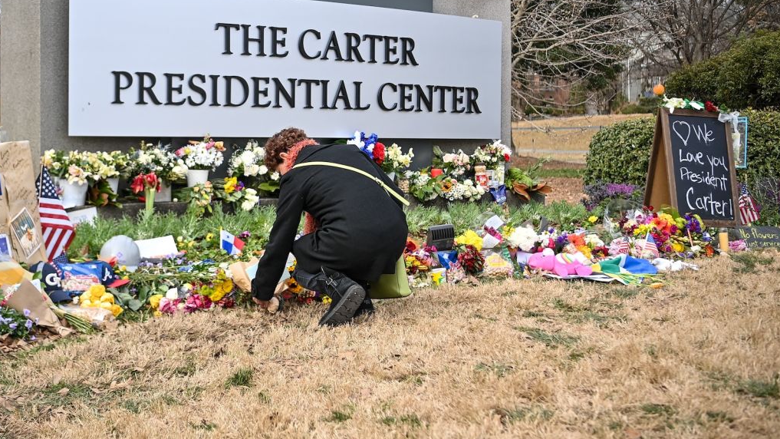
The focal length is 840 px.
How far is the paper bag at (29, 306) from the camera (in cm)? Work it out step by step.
Opposite edges: (16, 285), (60, 325)
Physical size ≈ 34.3 cm
Size in the image = √((60 - 16)² + (325 - 285)²) = 59 px
Depth = focal length · physical size / size in the image = 840 · 34.3 / 59 = 488.3 cm
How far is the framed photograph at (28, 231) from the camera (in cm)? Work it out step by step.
Opposite edges: (16, 213), (32, 261)
Physical size ≈ 35.4 cm
Size in the image = √((32 - 16)² + (261 - 213)²) = 51 px
Depth = focal length · physical size / size in the image = 840 · 35.4 / 51 = 583.1 cm
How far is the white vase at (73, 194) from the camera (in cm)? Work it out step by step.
Opposite edges: (59, 188), (88, 188)
Physical size ≈ 24.9 cm
Size in the image = 88 - 59 = 29 px
Depth = focal length · physical size / size in the image = 840 · 24.9 / 29 = 721.2 cm
